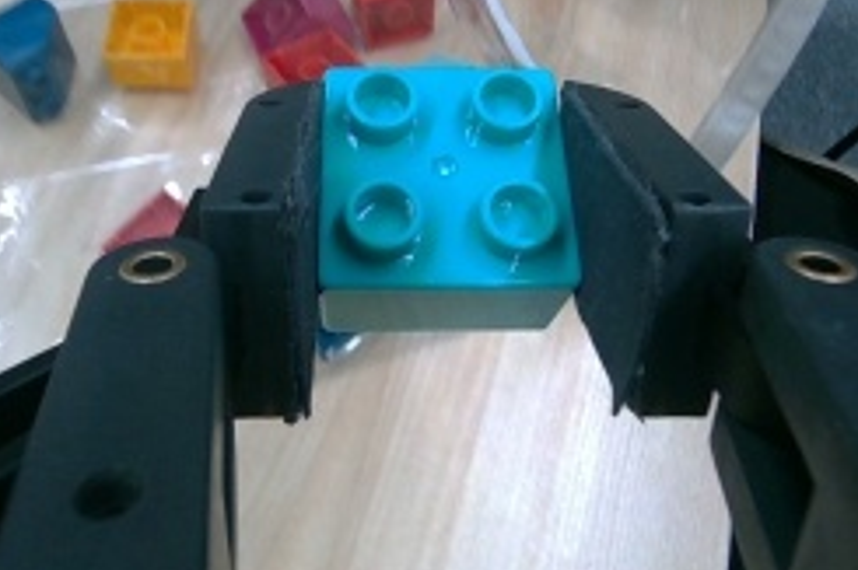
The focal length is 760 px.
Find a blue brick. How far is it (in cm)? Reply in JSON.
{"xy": [26, 54], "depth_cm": 27.7}
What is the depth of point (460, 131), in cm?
11.9
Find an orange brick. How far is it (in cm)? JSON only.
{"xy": [148, 40], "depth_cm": 30.1}
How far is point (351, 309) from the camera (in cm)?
11.0
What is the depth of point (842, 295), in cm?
7.1
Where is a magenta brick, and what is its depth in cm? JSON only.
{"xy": [292, 19], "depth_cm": 30.9}
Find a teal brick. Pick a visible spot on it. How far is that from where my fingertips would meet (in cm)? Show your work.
Where the fingertips would meet: at (429, 142), depth ~ 10.8 cm
Teal brick: at (450, 204), depth ~ 11.1 cm
Ahead = object depth - fingertip depth = 11.1 - 10.8 = 0.3 cm
Right of the fingertips ~ 0.3 cm
Down from the fingertips ~ 0.9 cm
Distance = sqrt(ahead**2 + right**2 + down**2) = sqrt(0.3**2 + 0.3**2 + 0.9**2) = 1.0 cm
